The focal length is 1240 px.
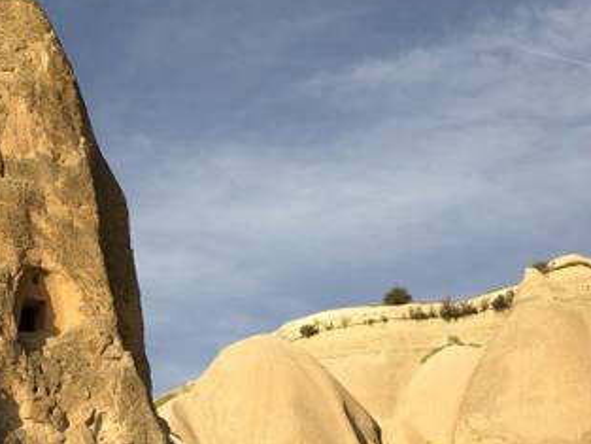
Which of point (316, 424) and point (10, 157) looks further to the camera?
point (316, 424)

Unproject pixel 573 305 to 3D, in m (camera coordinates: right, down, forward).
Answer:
(7.22, 2.18, 33.22)

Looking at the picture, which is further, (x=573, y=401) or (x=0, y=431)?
(x=573, y=401)

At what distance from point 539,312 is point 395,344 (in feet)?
28.6

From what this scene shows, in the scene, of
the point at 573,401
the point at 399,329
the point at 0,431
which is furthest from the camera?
the point at 399,329

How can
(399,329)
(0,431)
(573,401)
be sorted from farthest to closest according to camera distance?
(399,329) → (573,401) → (0,431)

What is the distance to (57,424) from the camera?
14.6m

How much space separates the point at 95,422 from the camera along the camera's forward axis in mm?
14895

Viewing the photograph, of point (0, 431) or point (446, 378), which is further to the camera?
point (446, 378)

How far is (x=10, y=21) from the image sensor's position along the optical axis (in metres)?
16.9

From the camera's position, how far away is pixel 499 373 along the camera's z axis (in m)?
32.1

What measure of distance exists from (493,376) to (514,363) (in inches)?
24.4

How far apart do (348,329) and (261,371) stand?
10988mm

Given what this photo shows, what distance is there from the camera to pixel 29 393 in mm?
14468

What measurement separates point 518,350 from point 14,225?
19669 millimetres

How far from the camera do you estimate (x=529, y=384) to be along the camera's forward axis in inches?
1234

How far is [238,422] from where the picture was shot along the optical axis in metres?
30.6

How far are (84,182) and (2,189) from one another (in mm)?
1125

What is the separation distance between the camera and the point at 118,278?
16464 mm

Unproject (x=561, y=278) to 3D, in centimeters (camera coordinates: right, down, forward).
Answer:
(711, 153, 3414)

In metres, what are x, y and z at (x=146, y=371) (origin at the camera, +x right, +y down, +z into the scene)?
(-1.96, 1.96, 16.24)

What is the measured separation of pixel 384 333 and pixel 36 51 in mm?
26342

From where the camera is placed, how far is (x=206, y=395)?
106ft
